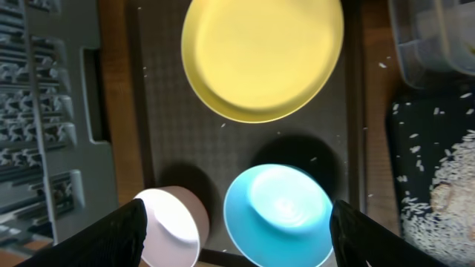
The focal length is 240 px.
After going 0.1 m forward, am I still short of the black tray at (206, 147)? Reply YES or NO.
YES
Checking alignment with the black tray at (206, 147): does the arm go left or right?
left
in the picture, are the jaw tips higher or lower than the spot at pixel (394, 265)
higher
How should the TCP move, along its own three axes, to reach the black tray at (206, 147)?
left by 0.040 m; down by 0.083 m; forward by 0.216 m
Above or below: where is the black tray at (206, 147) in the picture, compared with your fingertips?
above
